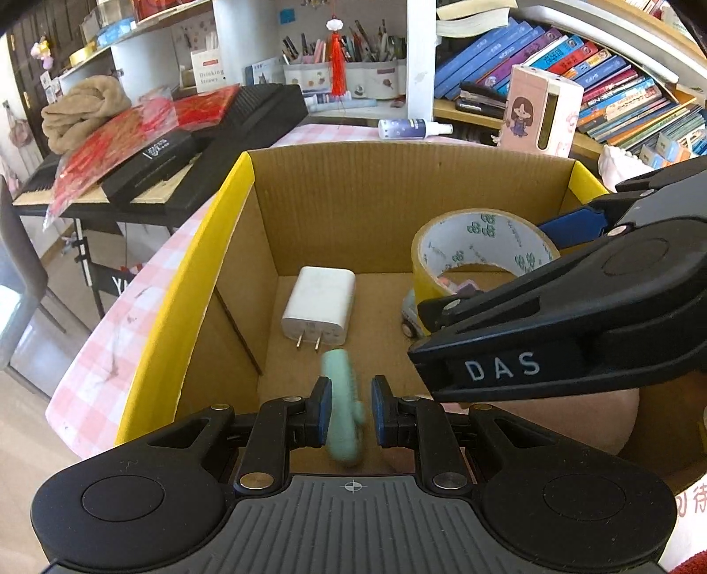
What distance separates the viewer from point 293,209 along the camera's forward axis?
0.224 metres

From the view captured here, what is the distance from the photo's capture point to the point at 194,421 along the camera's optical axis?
0.082 m

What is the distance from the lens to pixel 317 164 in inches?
7.82

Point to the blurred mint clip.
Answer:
(343, 413)

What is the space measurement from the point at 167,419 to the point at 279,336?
0.142 m

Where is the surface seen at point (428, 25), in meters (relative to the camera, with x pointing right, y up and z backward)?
(0.108, 0.410, -0.344)

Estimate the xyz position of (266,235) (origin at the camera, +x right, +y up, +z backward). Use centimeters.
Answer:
(-6.7, 5.3, -24.1)

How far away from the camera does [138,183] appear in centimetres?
37.1

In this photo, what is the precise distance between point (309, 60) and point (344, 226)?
0.601m

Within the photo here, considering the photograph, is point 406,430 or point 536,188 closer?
point 406,430

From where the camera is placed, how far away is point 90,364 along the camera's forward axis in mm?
223

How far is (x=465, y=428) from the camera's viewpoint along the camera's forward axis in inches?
3.46

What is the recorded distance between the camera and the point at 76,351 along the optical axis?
109.9 centimetres

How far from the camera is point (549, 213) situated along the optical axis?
21.6 cm

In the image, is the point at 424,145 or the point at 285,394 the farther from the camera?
the point at 285,394

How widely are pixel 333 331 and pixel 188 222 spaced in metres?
0.251

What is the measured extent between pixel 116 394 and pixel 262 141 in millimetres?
417

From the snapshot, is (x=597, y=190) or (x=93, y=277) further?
(x=93, y=277)
